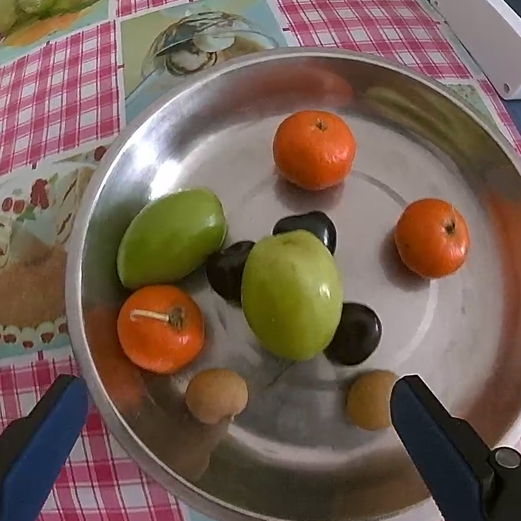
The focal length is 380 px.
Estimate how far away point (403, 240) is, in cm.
15.7
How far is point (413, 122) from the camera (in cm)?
18.1
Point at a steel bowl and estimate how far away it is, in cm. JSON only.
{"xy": [291, 470], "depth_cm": 14.8}
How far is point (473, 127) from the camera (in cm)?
16.0
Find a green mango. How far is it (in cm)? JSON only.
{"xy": [171, 237], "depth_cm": 15.6}
